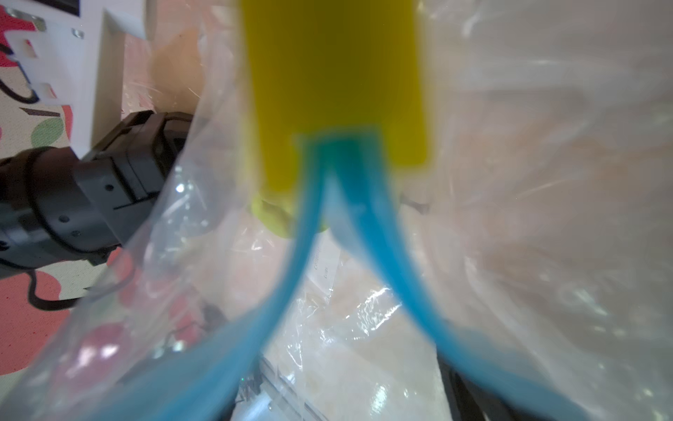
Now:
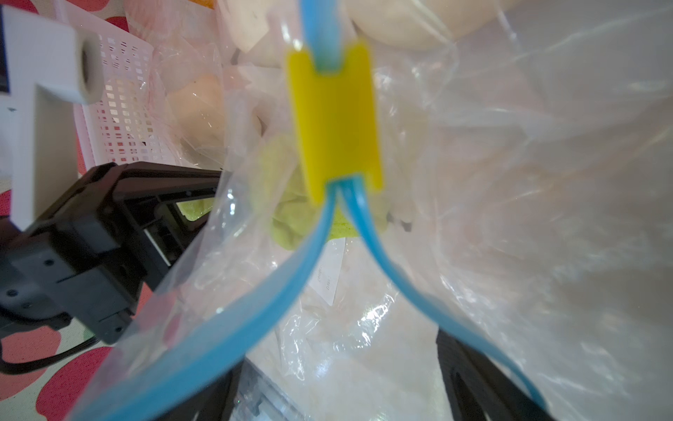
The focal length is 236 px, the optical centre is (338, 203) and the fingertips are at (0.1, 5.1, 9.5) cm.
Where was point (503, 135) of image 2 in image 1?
[549, 99]
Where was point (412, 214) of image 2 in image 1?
[427, 195]
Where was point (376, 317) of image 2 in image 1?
[376, 311]
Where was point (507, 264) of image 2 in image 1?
[539, 265]
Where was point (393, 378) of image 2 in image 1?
[394, 374]
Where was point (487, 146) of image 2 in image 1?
[527, 114]
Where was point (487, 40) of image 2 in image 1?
out of view
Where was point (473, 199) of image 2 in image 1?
[502, 182]
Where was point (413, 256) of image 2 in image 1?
[428, 245]
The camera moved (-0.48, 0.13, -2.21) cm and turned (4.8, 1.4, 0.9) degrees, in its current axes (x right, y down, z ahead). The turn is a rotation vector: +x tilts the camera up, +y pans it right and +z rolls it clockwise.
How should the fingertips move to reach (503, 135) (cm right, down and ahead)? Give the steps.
Match in image 1: (549, 99)
Lens distortion: small
With the camera's turn undone = (549, 99) rotated by (-4.8, -1.4, -0.9) degrees = (531, 121)
Parallax in x = 531 - 503 = 28 px
Pixels from centre = 531 - 338 = 193 px
Depth = (focal length · move right - pixels from centre · move ahead) / parallax = (236 · (-0.48) - 193 · (-2.21)) / 28 = (-113.28 - (-426.53)) / 28 = 313.25 / 28 = 11.2 cm
Right of the camera ≈ 7.8 cm
Down from the camera ≈ -3.0 cm
From the fingertips = (right, down, depth) - fingertips = (7.8, -3.0, 11.2) - (0.1, 5.1, 9.5) = (7.7, -8.1, 1.7) cm
If I closed now, would that point be between the fingertips? no
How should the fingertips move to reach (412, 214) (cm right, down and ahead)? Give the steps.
Match in image 1: (427, 195)
Lens distortion: small
With the camera's turn undone = (427, 195) rotated by (-4.8, -1.4, -0.9) degrees = (421, 213)
Parallax in x = 421 - 412 = 9 px, too small to triangulate
Depth by eye ≈ 14.5 cm
Right of the camera = (x - centre x) · depth / focal length = (412 - 338) · 14.5 / 236 = 4.5 cm
Down from the camera = (y - centre y) · depth / focal length = (214 - 203) · 14.5 / 236 = 0.7 cm
From the fingertips = (right, down, depth) - fingertips = (4.5, 0.7, 14.5) - (0.1, 5.1, 9.5) = (4.4, -4.4, 5.0) cm
If I closed now, would that point be between the fingertips? no
